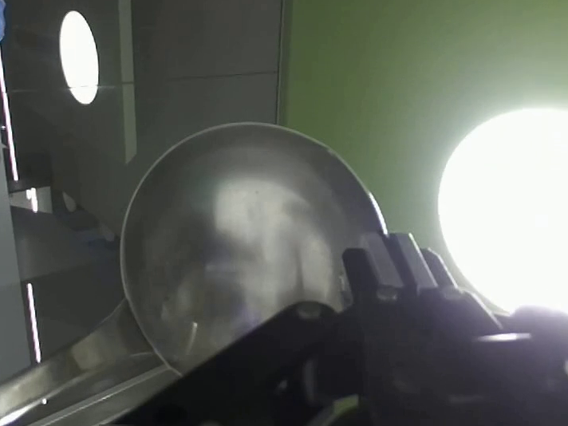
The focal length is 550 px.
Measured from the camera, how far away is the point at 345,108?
2.452 m

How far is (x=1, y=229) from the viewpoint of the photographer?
2.094 m

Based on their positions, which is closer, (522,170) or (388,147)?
(522,170)

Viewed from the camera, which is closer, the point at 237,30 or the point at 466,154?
the point at 466,154

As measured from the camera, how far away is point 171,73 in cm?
313.5

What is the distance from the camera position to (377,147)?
7.638ft

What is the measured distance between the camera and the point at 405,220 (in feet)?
7.443

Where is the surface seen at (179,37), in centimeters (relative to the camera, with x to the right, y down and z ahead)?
(-58.3, -97.7, 301.0)

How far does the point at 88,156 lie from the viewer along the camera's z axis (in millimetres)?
3680

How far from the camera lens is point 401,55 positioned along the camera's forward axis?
7.076 ft

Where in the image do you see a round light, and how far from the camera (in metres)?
(556, 215), 1.529 metres

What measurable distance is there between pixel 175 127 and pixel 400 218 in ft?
5.162

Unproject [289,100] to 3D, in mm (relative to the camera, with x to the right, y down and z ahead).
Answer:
(31, -570, 2750)

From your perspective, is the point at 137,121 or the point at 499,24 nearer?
the point at 499,24

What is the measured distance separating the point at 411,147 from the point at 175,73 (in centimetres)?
156.4

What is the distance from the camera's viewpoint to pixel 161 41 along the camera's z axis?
3099 millimetres

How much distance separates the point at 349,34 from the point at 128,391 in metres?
2.063

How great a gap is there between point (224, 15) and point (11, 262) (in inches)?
61.48
